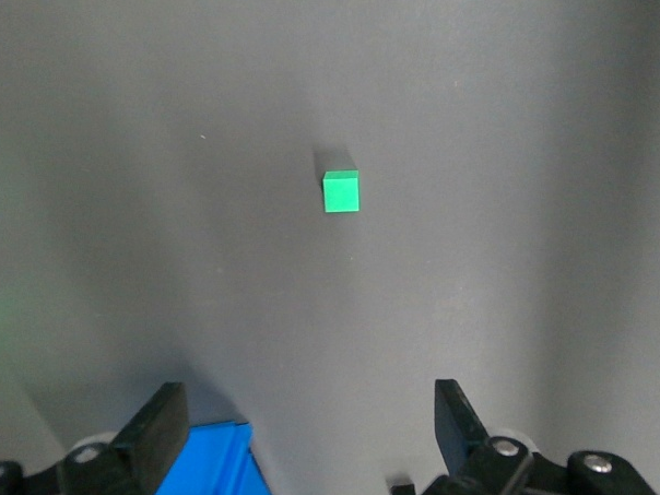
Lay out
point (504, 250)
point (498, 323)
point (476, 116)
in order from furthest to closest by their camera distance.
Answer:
1. point (498, 323)
2. point (504, 250)
3. point (476, 116)

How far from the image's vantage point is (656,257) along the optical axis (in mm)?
470

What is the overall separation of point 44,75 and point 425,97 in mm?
394

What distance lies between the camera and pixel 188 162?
46.8cm

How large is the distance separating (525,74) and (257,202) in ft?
1.004

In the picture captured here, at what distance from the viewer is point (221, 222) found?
49.5 cm

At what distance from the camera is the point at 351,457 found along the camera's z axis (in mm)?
633

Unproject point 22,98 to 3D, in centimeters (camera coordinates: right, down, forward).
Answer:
(-32.7, -15.8, 45.4)

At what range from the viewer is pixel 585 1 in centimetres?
37.8

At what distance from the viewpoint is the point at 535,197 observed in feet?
1.487

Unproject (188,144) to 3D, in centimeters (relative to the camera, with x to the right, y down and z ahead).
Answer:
(-15.3, -11.1, 46.1)

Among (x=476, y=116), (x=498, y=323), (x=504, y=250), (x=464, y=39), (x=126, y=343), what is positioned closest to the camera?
(x=464, y=39)

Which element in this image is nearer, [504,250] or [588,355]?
[504,250]

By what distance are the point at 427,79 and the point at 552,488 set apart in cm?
39.1

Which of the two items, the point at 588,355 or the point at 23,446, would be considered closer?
the point at 588,355

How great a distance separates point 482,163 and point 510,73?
0.090m

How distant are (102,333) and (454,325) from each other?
0.465 meters

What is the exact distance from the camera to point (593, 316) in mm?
506

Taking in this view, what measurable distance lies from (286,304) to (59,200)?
29.3 centimetres

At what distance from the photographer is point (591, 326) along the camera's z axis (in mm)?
512

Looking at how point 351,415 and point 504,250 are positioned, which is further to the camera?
point 351,415

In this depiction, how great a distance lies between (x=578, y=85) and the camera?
0.406 meters

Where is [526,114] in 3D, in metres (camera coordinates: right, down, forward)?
(0.198, -0.134, 0.420)
